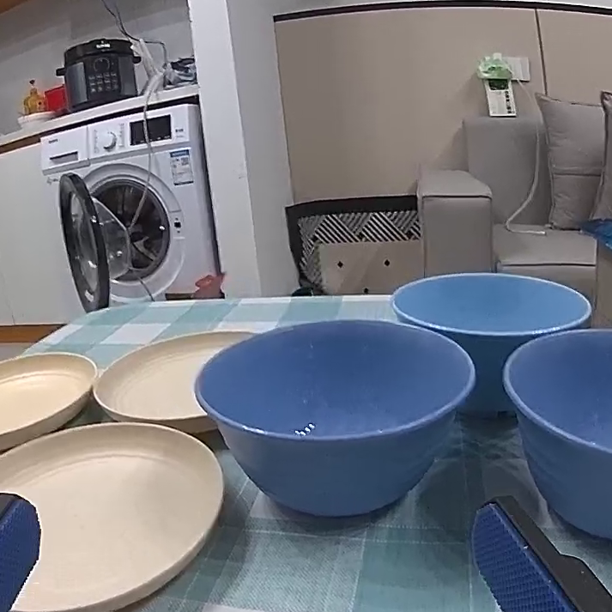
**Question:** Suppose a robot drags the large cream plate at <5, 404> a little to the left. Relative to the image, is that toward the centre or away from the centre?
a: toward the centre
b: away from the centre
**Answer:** b

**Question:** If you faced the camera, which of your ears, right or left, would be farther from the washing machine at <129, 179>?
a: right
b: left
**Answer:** b

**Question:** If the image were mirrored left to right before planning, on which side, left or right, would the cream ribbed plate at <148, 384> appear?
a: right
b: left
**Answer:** a

